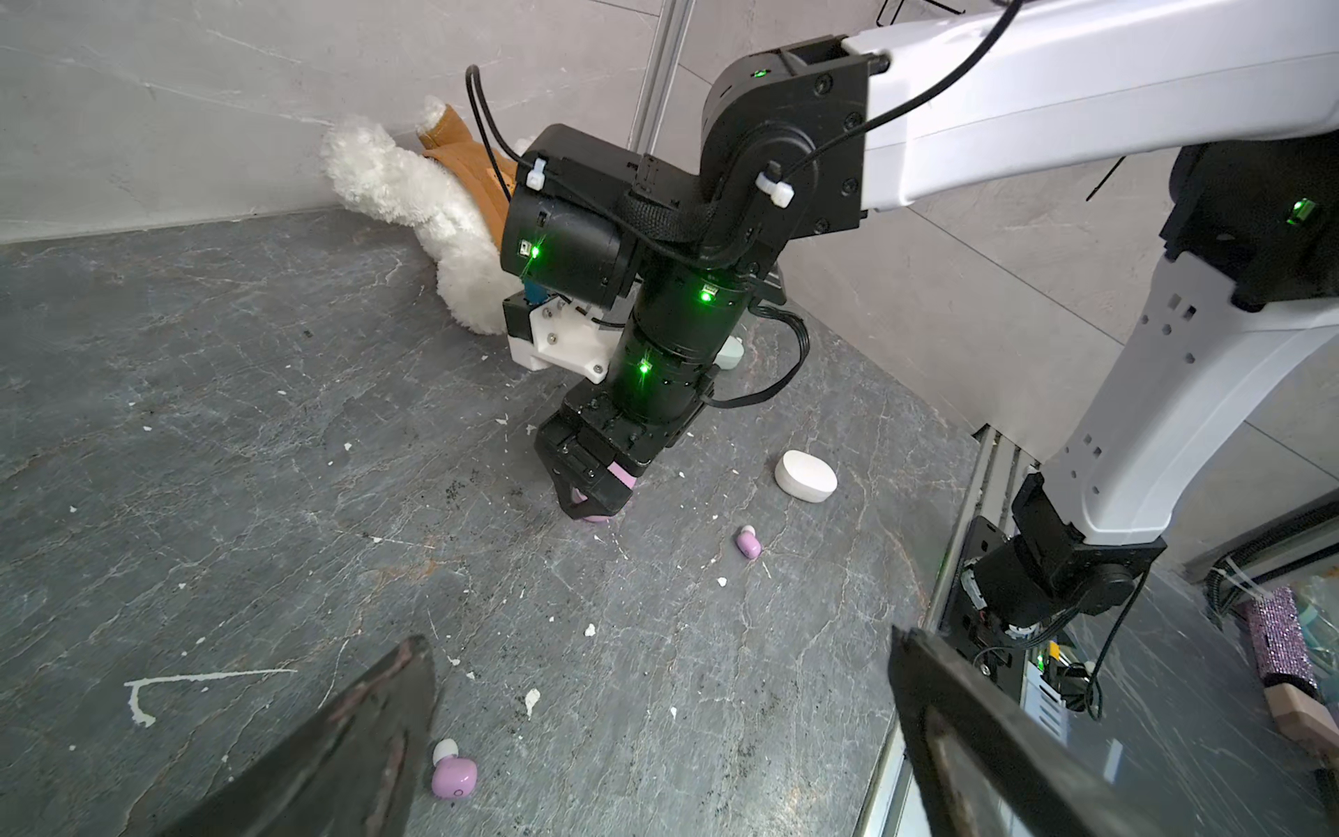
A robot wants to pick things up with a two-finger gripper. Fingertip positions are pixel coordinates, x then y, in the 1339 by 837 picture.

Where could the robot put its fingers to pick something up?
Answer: [[782, 446], [786, 510]]

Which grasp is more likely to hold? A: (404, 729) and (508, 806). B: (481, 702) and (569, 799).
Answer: A

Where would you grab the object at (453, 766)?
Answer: [[414, 819], [481, 738]]

